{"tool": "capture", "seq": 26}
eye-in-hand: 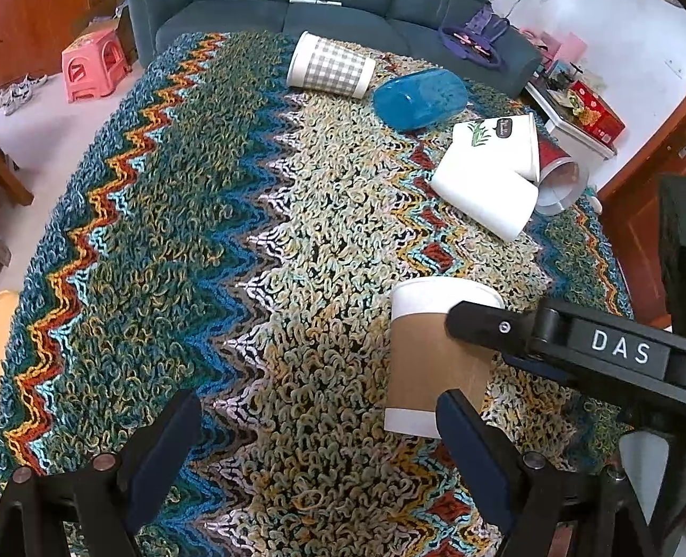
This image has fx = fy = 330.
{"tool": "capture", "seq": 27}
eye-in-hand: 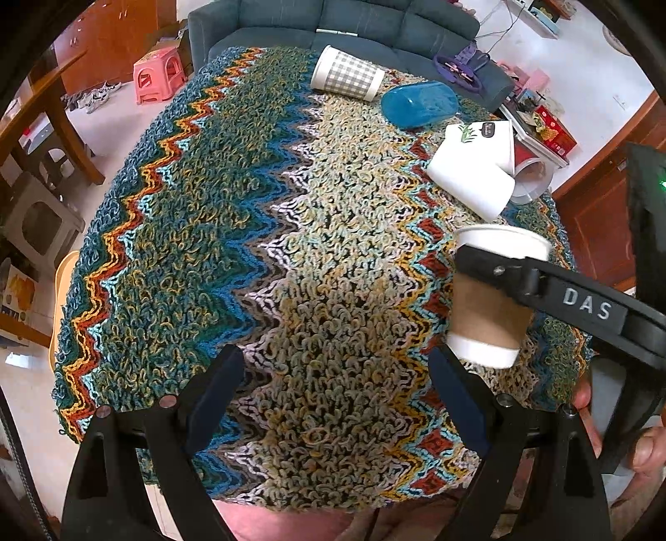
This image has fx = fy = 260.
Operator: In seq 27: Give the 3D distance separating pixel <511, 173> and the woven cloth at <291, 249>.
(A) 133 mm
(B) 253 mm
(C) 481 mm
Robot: B
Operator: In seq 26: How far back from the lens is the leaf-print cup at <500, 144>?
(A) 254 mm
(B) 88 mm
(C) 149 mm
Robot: A
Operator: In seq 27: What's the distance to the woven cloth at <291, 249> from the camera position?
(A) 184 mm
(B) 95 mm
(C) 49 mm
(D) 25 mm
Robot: A
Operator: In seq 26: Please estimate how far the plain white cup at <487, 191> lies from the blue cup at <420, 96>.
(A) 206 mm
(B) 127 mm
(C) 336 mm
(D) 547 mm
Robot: B
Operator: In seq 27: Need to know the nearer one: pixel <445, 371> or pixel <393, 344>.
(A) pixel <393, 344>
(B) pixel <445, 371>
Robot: B
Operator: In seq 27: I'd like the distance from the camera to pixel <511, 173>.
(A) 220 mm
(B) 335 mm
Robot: A
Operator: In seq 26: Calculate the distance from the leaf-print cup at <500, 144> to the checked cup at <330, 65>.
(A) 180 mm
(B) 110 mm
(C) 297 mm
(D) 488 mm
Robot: A
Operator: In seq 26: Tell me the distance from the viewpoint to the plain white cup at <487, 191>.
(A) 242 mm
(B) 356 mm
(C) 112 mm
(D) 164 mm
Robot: A
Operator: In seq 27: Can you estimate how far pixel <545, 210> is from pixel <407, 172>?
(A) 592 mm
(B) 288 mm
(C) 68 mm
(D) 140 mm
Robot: B
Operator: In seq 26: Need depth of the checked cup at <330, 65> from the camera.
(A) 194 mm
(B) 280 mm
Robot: B
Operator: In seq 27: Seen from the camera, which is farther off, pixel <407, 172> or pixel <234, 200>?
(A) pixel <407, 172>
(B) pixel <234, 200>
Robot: A
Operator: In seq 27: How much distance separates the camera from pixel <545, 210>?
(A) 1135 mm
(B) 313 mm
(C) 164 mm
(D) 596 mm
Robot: B
